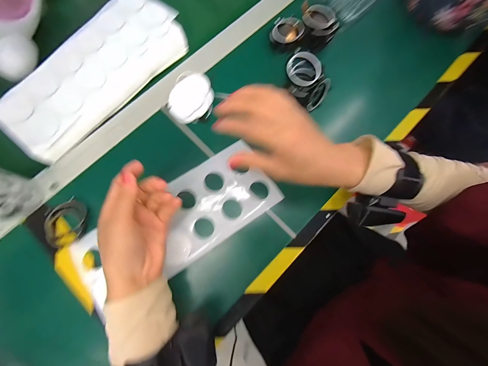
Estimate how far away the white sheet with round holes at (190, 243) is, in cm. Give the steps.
Edge pixels: (90, 293), (265, 175)
True span: about 28.8 cm
Apparent span = sqrt((265 - 90)^2 + (293 - 175)^2) = 211 px
Focal length: about 210 px
Depth = focal length * true span / apparent span = 210 * 28.8 / 211 = 28.7 cm
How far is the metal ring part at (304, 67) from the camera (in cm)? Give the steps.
Edge pixels: (285, 69), (322, 69)
True span: about 5.0 cm
Apparent span = 322 - 285 = 37 px
Depth = focal length * true span / apparent span = 210 * 5.0 / 37 = 28.4 cm
